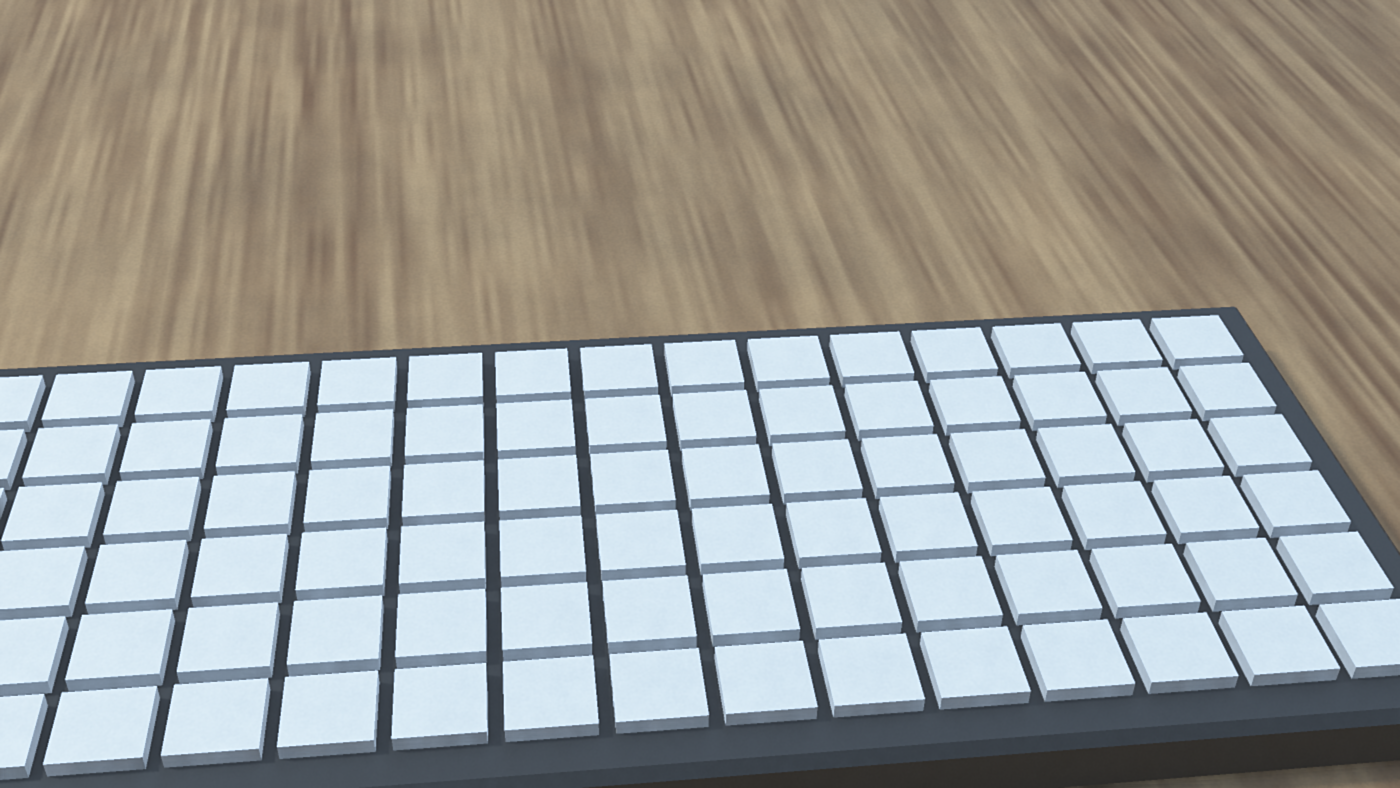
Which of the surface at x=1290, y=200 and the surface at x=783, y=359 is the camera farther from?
the surface at x=1290, y=200
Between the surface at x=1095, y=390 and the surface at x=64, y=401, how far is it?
22.4 centimetres
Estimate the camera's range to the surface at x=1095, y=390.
36.6 centimetres
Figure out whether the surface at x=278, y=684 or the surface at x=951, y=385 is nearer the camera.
the surface at x=278, y=684
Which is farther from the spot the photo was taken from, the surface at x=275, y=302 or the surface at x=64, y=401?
the surface at x=275, y=302
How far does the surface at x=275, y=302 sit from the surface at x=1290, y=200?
27.8 centimetres
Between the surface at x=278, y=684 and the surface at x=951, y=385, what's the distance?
15.7 centimetres
